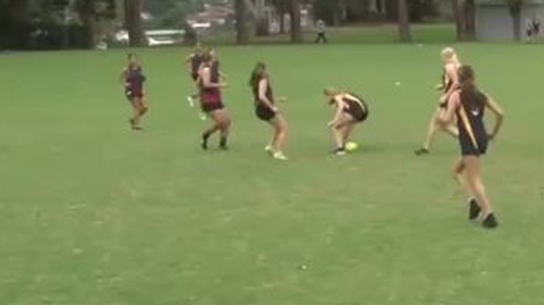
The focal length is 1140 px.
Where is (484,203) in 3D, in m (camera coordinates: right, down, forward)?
(2.04, 0.49, 10.88)

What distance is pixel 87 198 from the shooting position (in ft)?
44.1

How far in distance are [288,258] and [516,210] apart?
3.29 meters

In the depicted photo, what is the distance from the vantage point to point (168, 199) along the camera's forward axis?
1323 centimetres

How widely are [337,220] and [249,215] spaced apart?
3.29ft

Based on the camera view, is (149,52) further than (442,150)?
Yes

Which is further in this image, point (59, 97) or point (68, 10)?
point (68, 10)

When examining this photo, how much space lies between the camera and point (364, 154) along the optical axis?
17.5m

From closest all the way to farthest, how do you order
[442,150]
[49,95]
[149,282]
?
[149,282]
[442,150]
[49,95]

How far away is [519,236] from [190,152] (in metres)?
8.68

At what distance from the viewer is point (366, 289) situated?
27.9 ft

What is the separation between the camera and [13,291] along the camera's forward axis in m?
8.74

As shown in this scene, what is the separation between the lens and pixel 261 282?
29.0 feet

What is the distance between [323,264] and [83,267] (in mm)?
1992

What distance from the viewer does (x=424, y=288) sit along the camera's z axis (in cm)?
851

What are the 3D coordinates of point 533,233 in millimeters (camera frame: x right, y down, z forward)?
(2446, 754, 10586)

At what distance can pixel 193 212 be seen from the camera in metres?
12.3

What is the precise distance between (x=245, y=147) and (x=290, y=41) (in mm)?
50175

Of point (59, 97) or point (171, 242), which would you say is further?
point (59, 97)

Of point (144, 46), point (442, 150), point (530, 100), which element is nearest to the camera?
point (442, 150)

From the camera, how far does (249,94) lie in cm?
3151

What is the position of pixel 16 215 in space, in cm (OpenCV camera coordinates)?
(-273, 67, 1226)

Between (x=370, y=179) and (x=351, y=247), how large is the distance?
14.9 ft
